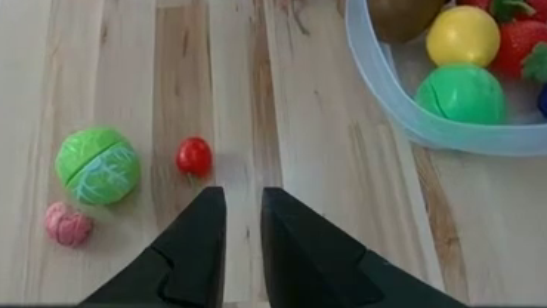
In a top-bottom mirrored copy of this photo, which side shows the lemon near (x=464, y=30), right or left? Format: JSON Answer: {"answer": "right"}
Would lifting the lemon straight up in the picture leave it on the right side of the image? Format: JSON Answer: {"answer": "yes"}
